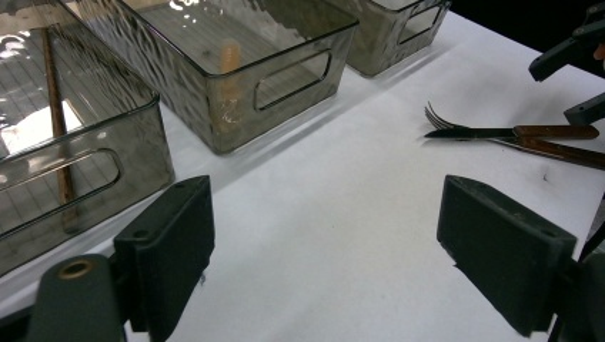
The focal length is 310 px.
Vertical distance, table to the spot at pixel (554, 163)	0.0 inches.
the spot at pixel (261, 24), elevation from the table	0.6 inches.
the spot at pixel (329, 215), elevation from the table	0.0 inches.
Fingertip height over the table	4.1 inches.
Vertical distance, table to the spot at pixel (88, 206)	0.9 inches.
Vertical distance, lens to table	7.6 inches.
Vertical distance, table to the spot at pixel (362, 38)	1.5 inches.
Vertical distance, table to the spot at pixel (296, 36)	1.2 inches.
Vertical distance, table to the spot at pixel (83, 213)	0.8 inches.
